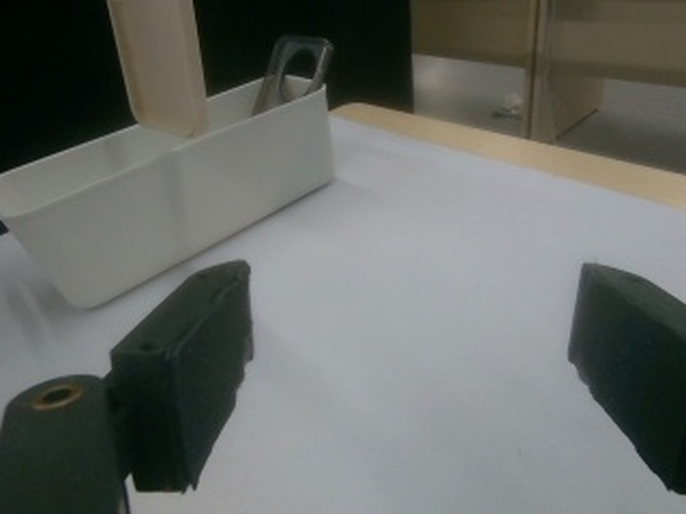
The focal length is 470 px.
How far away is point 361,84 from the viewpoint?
1355mm

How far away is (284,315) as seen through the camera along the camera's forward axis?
333mm

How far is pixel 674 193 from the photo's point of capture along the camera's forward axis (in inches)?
15.94

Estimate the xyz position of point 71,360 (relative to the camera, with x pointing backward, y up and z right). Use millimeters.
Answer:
(-332, -72, -187)

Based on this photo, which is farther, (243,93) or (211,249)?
(243,93)

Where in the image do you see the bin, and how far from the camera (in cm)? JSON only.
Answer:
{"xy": [163, 187], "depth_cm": 36.4}

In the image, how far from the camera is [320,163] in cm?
45.3

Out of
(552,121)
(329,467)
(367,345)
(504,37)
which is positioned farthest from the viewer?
(552,121)

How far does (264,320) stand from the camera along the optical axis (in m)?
0.332

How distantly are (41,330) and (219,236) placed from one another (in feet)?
0.490

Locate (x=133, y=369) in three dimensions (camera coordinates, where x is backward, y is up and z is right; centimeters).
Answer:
(-6.7, -1.6, -2.9)

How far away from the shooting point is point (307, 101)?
1.365ft

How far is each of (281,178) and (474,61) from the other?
1.684m

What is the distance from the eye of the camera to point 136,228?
0.362 m

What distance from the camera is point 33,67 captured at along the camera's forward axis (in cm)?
78.6

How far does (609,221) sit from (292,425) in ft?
0.935

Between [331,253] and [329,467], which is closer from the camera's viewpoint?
[329,467]

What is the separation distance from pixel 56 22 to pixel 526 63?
150.6cm

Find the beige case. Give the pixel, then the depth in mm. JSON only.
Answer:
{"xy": [161, 65], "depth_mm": 323}
